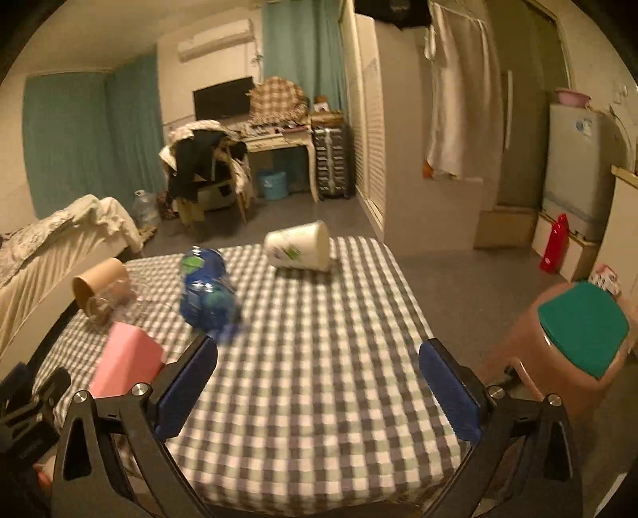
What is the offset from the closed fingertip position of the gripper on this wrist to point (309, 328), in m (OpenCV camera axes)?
(-0.012, 0.031, 0.137)

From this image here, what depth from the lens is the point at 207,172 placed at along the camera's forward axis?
1.457 metres

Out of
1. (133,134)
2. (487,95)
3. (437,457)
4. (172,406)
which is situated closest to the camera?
(172,406)

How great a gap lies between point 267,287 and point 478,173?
131.0 centimetres

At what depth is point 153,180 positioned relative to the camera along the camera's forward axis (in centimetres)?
266.6

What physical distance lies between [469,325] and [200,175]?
70.58 inches

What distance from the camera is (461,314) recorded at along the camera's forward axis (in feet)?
3.079

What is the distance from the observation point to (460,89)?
0.799 metres

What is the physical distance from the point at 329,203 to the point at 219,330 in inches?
84.66

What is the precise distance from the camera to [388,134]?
1.024 m

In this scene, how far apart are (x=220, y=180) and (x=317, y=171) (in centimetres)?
93.3

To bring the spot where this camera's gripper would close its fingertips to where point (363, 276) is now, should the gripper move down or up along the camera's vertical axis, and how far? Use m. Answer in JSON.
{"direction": "up", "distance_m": 0.024}

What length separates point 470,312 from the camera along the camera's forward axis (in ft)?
3.062

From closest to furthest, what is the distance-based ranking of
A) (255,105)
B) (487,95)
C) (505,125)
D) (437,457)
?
(437,457)
(487,95)
(505,125)
(255,105)

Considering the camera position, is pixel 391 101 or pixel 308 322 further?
pixel 391 101

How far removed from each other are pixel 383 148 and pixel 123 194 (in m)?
3.569

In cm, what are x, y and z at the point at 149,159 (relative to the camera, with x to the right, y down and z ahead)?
(-230.3, -147.0, 251.4)

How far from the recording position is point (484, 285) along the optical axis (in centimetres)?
107.3

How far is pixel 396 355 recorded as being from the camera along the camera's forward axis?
0.220m

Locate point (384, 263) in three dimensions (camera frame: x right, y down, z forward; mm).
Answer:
(99, -6, 366)

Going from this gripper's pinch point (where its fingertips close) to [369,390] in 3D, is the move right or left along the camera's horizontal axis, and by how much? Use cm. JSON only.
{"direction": "right", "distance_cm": 4.2}

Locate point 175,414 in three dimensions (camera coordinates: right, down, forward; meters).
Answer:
(-0.049, 0.051, 0.062)

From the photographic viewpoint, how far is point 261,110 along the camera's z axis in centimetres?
210.1

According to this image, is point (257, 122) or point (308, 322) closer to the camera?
point (308, 322)

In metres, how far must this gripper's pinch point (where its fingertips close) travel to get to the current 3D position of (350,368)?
0.107

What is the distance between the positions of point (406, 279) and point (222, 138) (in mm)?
1546

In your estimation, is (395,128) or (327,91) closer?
(395,128)
